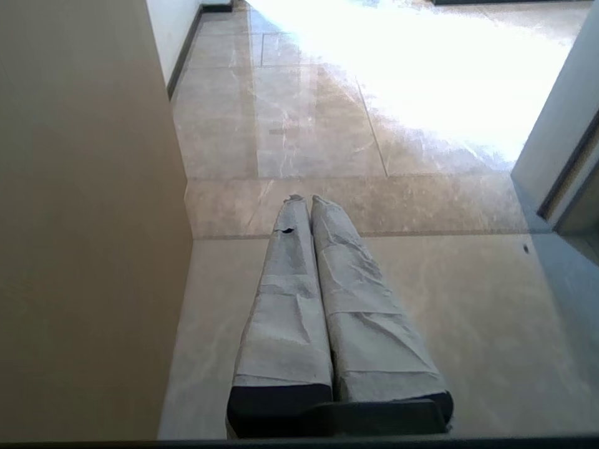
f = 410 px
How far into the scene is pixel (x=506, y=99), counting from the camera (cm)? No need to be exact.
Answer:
162 centimetres
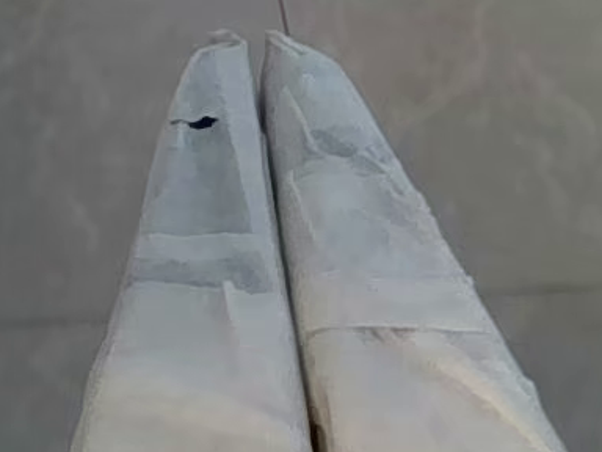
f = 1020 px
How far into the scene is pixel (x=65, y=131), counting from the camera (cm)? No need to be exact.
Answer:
107 centimetres
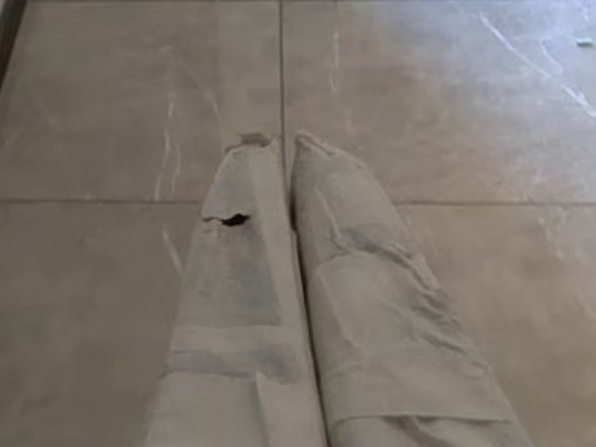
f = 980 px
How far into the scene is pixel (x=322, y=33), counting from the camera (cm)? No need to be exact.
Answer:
134 centimetres
